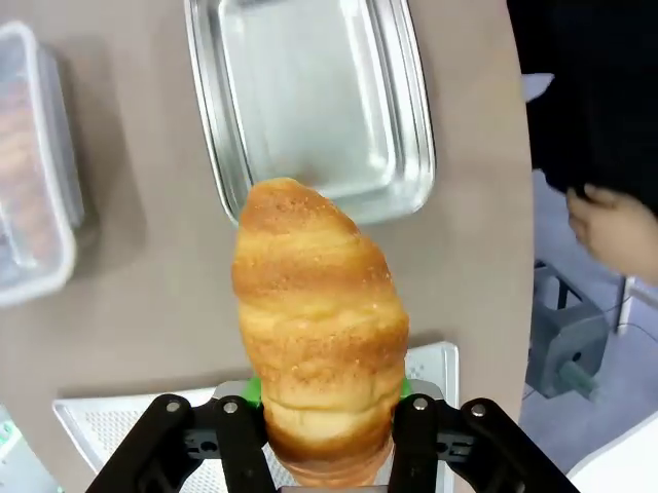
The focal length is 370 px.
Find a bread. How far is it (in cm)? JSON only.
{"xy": [325, 320], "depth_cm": 9.3}
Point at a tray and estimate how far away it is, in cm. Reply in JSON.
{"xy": [312, 84], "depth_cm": 24.2}
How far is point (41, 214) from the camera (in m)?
0.217
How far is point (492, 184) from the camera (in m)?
0.275
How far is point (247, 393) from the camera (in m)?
0.113
